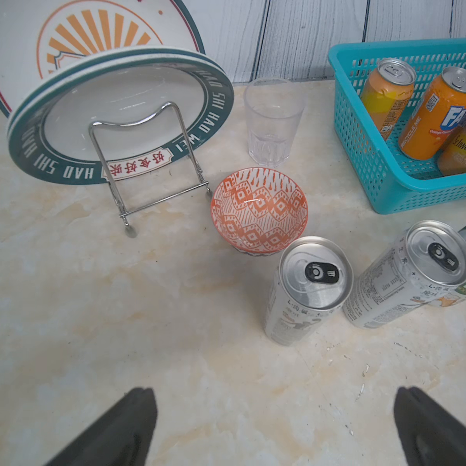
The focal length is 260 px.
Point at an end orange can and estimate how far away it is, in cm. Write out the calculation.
Pixel: (449, 98)
Edge pixels: (420, 100), (456, 126)
Apparent size = √((456 − 420)² + (126 − 100)²) = 44 px
True size ≈ 6.1 cm
Distance from the camera = focal length × true size ÷ apparent size = 260 × 6.1 ÷ 44 = 36.0 cm
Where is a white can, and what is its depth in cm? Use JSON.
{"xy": [425, 266], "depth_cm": 19.6}
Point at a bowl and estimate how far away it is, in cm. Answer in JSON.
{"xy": [259, 202], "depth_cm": 35.5}
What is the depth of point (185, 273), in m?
0.320
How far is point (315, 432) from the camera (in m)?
0.262
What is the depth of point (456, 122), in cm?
36.8
